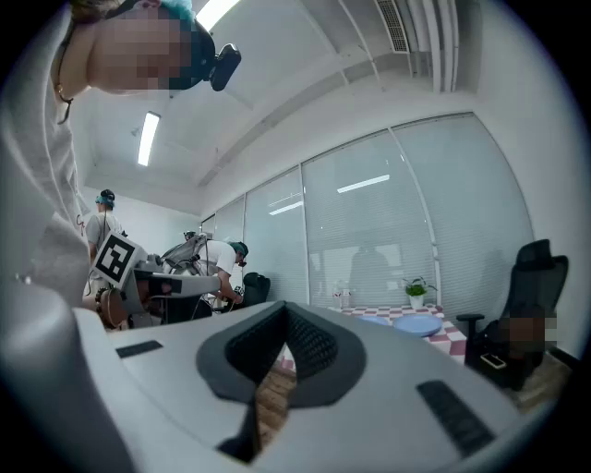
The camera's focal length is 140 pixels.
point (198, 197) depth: 3.29 metres
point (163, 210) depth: 2.51 metres
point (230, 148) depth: 2.29 metres
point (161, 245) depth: 2.39 metres
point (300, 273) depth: 1.39 metres
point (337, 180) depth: 1.30 metres
